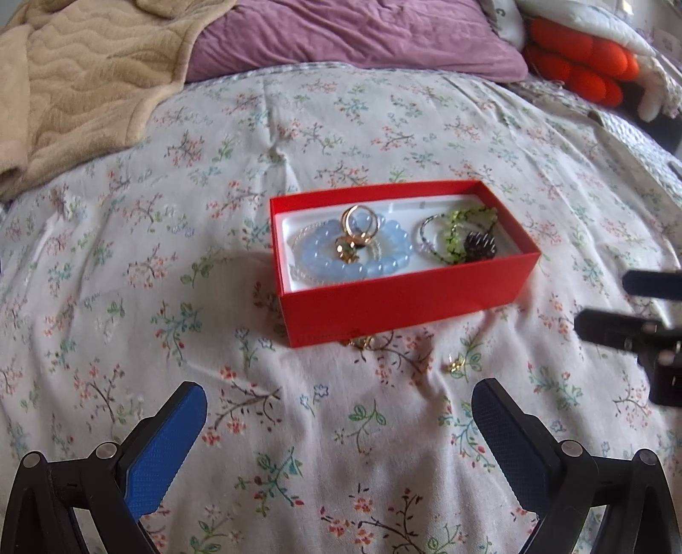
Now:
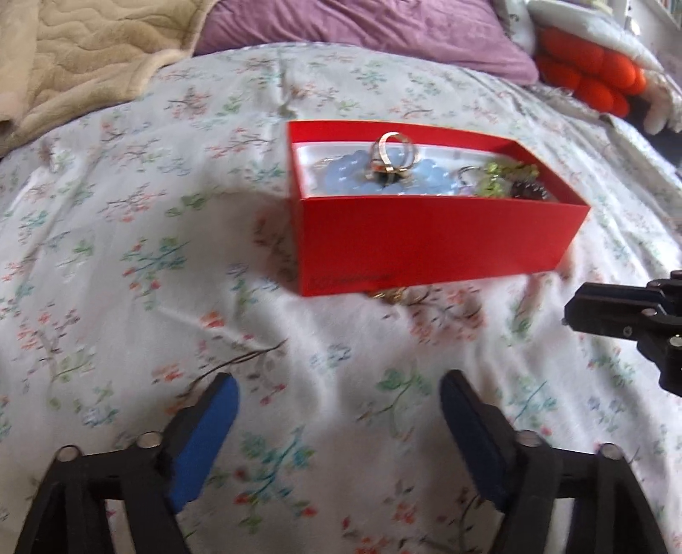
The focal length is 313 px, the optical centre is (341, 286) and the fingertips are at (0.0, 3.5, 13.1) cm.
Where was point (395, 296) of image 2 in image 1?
[364, 343]
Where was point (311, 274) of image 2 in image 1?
[297, 336]
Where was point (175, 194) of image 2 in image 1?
[185, 259]
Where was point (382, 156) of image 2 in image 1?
[348, 230]
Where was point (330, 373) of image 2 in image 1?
[314, 407]
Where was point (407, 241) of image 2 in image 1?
[367, 308]
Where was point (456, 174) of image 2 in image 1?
[419, 228]
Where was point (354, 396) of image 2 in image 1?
[331, 423]
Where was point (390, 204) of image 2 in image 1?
[352, 288]
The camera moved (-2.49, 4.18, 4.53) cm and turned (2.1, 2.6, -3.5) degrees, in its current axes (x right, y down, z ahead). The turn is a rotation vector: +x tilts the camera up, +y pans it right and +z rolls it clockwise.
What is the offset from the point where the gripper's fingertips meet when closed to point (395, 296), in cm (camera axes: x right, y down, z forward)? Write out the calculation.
Same point in image 1: (364, 343)
Lens distortion: small
Corrected for the turn = (364, 343) rotated by (-2.1, -2.6, 3.5) degrees = (346, 356)
Shift in y = 356 - 296 = 60 px
Pixels from centre = 356 - 286 = 70 px
Depth = (focal length * move down - pixels from centre * move ahead) / shift = (313 * 4.18 - 70 * 4.53) / 60 = (1308.34 - 317.1) / 60 = 991.24 / 60 = 16.5 cm
Right of the camera = (x - centre x) * depth / focal length = (395 - 341) * 16.5 / 313 = 2.8 cm
Down from the camera = (y - centre y) * depth / focal length = (296 - 286) * 16.5 / 313 = 0.5 cm
Offset = (right, down, depth) - fingertips = (2.8, 0.5, 16.5) - (0.0, 3.5, 13.1) = (2.8, -3.0, 3.4) cm
Would closing now pinch that exact spot? no
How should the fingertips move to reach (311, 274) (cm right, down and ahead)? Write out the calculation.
Same point in image 1: (297, 336)
Lens distortion: small
Corrected for the turn = (297, 336) rotated by (-2.1, -2.6, 3.5) degrees = (279, 345)
Shift in y = 345 - 274 = 71 px
Pixels from centre = 345 - 286 = 59 px
Depth = (focal length * move down - pixels from centre * move ahead) / shift = (313 * 4.18 - 59 * 4.53) / 71 = (1308.34 - 267.27) / 71 = 1041.07 / 71 = 14.7 cm
Right of the camera = (x - centre x) * depth / focal length = (311 - 341) * 14.7 / 313 = -1.4 cm
Down from the camera = (y - centre y) * depth / focal length = (274 - 286) * 14.7 / 313 = -0.6 cm
Offset = (right, down, depth) - fingertips = (-1.4, -0.6, 14.7) - (0.0, 3.5, 13.1) = (-1.4, -4.1, 1.6) cm
Would closing now pinch that exact spot? no
